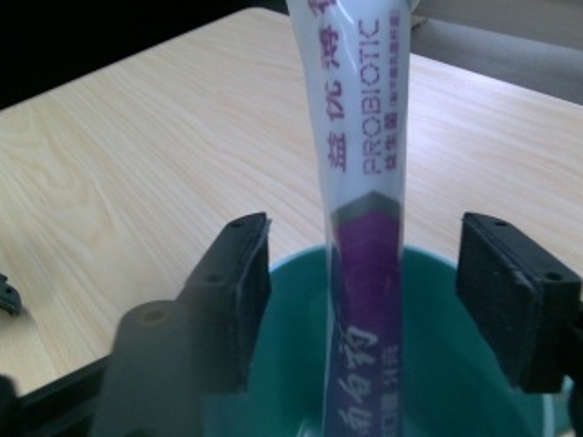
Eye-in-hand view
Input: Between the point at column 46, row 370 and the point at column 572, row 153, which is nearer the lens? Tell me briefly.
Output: The point at column 46, row 370 is nearer the lens.
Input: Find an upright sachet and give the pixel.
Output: column 363, row 164
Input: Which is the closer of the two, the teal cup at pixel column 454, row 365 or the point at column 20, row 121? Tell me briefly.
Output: Should be the teal cup at pixel column 454, row 365.
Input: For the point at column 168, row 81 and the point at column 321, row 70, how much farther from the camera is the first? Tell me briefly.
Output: The point at column 168, row 81 is farther by 39.9cm.
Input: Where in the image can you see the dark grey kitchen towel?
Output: This photo doesn't show any dark grey kitchen towel.
